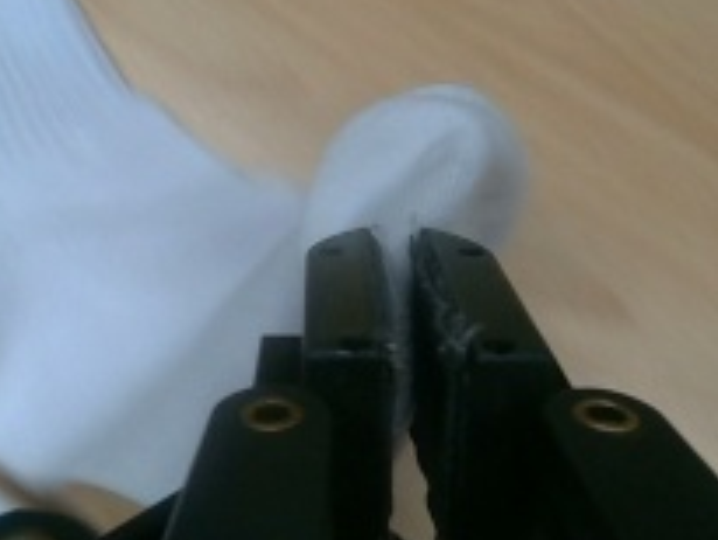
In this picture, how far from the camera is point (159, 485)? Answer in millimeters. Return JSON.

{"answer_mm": 142}

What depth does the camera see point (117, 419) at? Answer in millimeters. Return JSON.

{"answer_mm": 151}

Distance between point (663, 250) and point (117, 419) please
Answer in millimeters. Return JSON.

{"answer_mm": 129}

